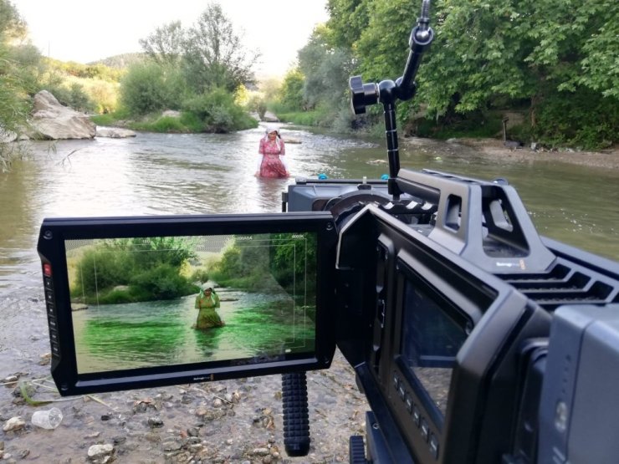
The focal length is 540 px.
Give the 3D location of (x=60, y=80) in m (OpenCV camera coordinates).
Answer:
(-14.56, -8.86, 31.48)

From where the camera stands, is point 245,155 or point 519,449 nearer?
point 519,449

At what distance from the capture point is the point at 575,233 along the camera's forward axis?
8.05 metres

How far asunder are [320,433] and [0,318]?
2.76 m

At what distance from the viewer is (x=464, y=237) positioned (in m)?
1.12

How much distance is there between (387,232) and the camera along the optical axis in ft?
4.79

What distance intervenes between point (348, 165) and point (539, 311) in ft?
48.8

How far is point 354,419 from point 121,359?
1.54 meters

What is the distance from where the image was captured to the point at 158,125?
31.3 meters

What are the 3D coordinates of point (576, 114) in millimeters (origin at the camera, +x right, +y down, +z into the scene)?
(9909, -4342, 19953)

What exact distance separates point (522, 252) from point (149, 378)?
1201mm

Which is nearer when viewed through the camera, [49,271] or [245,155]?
[49,271]

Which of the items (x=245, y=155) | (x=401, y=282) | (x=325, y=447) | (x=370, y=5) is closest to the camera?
(x=401, y=282)

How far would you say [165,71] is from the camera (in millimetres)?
39469

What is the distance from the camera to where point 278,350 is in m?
1.86

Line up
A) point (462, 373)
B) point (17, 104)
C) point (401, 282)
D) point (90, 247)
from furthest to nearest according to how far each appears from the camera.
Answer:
point (17, 104), point (90, 247), point (401, 282), point (462, 373)

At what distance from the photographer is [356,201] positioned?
225 centimetres

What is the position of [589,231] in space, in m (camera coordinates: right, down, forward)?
(4.28, -0.01, 8.23)

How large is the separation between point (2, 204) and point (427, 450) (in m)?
9.64

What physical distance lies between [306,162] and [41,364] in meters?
13.2

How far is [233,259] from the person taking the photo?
1.85 meters

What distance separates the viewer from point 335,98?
32188 mm

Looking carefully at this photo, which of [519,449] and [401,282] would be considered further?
[401,282]
